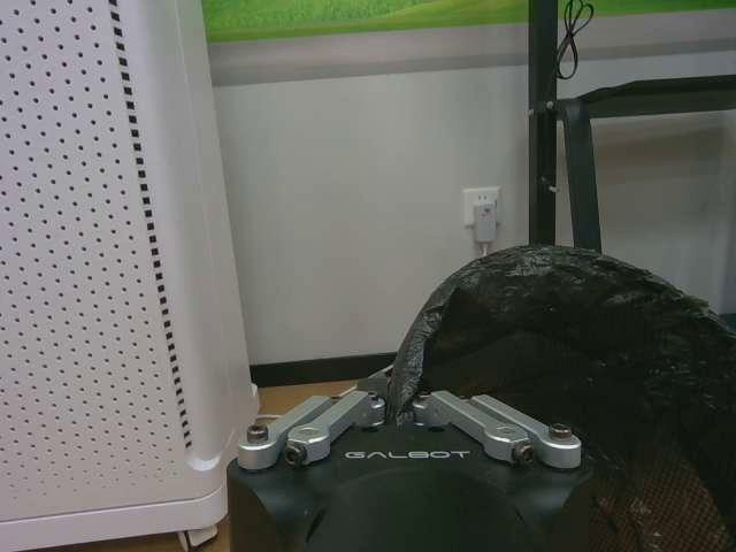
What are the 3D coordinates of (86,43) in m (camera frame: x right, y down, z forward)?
(-0.276, -0.237, 0.439)

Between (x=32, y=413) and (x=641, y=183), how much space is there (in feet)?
3.934

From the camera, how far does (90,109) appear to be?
1.484 feet

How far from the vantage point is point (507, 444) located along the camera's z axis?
0.137 meters

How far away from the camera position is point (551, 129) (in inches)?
33.57

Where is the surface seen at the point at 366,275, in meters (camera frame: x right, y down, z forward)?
(-0.005, -0.020, 1.042)

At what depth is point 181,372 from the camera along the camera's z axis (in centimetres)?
52.8

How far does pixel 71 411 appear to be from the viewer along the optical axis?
0.518 m

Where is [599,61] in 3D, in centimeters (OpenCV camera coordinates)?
(50.2, -48.5, 97.0)

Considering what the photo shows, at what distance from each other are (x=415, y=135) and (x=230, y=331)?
0.582 metres

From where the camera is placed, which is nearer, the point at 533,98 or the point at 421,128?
the point at 533,98

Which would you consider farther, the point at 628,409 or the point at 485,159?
the point at 485,159

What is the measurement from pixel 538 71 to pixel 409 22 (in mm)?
290

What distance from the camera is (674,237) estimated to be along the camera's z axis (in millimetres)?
1065

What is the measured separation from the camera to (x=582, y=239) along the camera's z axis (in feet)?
2.464

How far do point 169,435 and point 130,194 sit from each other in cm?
28.0

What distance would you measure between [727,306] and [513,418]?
4.143 ft

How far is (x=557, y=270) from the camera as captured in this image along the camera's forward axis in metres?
0.239

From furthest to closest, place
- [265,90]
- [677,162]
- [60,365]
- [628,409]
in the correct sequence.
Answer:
[677,162], [265,90], [60,365], [628,409]

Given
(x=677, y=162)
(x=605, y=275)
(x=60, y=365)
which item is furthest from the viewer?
(x=677, y=162)

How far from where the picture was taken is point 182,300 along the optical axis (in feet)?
1.700

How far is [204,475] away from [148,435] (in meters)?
0.083

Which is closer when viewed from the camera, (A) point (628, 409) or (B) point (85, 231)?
(A) point (628, 409)
